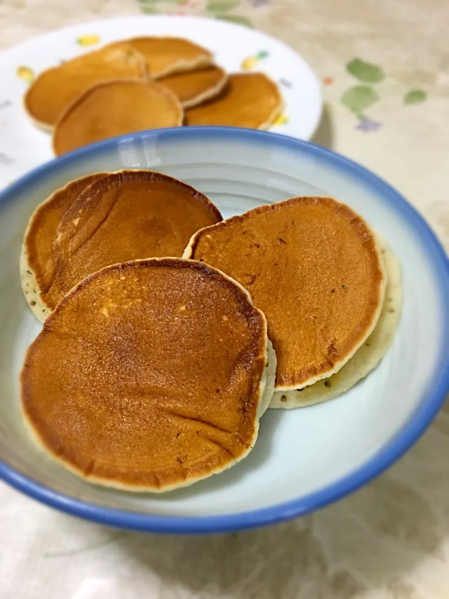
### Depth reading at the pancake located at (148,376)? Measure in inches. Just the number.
11.9

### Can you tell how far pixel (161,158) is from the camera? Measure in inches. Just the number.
15.0

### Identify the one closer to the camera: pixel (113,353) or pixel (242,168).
pixel (113,353)

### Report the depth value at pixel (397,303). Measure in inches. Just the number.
12.9

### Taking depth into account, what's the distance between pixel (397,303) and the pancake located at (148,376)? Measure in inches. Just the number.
4.3

